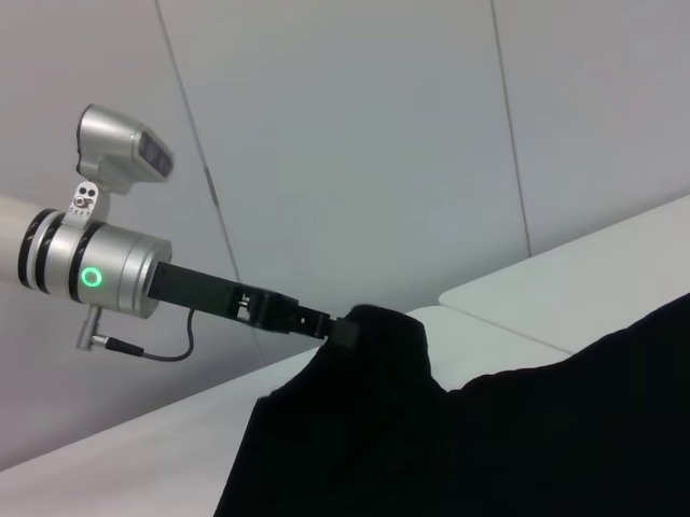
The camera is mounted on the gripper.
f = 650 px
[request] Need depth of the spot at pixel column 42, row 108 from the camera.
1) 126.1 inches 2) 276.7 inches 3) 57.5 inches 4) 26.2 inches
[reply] 4) 26.2 inches
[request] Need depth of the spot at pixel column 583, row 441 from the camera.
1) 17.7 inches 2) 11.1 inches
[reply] 1) 17.7 inches
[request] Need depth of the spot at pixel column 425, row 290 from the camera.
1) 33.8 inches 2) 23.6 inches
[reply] 1) 33.8 inches
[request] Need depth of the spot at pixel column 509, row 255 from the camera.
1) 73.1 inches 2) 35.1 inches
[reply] 2) 35.1 inches
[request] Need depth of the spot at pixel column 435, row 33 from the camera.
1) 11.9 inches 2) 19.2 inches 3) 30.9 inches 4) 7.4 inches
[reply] 3) 30.9 inches
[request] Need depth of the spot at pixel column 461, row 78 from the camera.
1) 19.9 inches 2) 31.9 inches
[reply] 2) 31.9 inches
